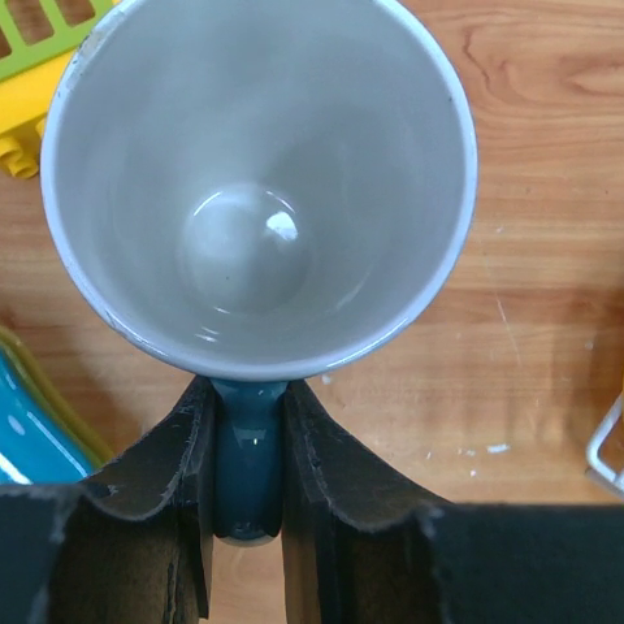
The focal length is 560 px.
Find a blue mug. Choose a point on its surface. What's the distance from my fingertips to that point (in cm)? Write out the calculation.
Where the fingertips would meet: pixel (251, 383), depth ~ 14.9 cm
Blue mug: pixel (260, 148), depth ~ 14.6 cm
Ahead = object depth - fingertip depth = 14.6 - 14.9 = -0.3 cm
Right of the fingertips ~ 0.2 cm
Down from the fingertips ~ -6.1 cm
Total distance = sqrt(ahead**2 + right**2 + down**2) = sqrt((-0.3)**2 + 0.2**2 + (-6.1)**2) = 6.1 cm
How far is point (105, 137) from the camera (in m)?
0.114
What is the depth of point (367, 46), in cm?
11.5
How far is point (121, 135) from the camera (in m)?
0.118
